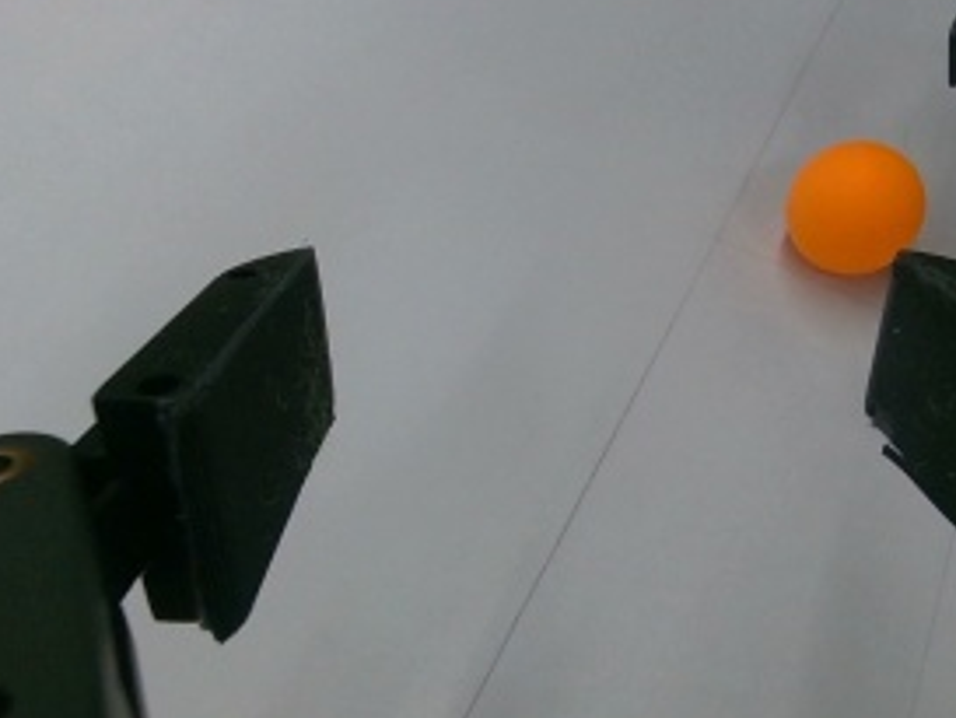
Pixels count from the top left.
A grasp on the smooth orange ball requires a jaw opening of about 3.9 centimetres.
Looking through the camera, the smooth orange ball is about 21.8 centimetres away.
